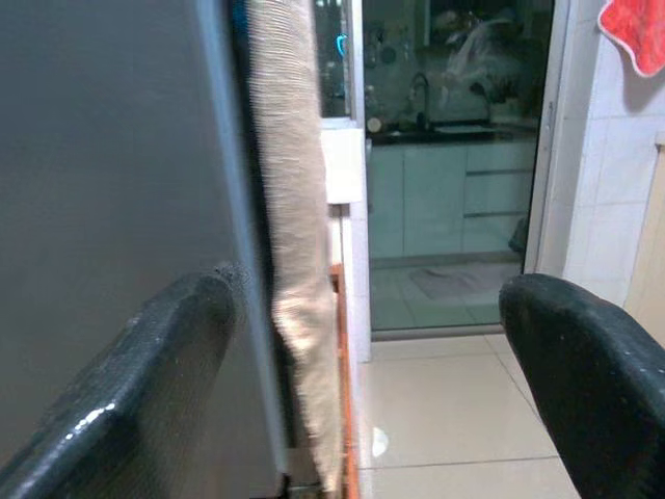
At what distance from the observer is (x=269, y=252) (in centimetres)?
24.8

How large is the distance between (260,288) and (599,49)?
43.87 inches

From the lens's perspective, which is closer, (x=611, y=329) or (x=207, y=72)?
(x=611, y=329)

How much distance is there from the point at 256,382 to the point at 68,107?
0.19 m

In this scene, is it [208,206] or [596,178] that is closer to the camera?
[208,206]

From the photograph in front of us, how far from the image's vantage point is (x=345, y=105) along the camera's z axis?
109.8cm

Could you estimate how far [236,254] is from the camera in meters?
0.23

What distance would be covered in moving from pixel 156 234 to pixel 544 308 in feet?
0.67

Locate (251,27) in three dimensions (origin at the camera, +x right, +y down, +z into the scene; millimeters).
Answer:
(-43, -112, 209)

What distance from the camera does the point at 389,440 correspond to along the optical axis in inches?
42.42

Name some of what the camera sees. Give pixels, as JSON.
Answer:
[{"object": "beige cloth", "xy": [296, 313]}]

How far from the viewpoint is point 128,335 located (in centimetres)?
6.8

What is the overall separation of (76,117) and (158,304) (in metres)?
0.18

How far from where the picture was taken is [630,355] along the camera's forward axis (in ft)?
0.20

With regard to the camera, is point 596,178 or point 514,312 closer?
point 514,312

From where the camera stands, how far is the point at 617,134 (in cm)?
104.7

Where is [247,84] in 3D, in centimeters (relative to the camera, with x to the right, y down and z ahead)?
(-4.6, -8.5, 21.4)

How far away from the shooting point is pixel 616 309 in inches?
2.86
